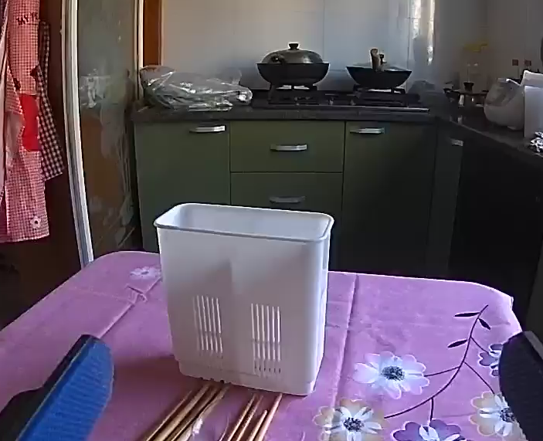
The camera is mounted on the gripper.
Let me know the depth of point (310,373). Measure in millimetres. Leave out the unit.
405
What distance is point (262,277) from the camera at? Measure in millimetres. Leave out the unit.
379
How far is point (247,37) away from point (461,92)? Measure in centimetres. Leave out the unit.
109.5
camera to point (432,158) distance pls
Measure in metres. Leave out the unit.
1.957
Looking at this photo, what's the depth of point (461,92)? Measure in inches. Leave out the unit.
81.7
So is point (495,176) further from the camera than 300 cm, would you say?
No
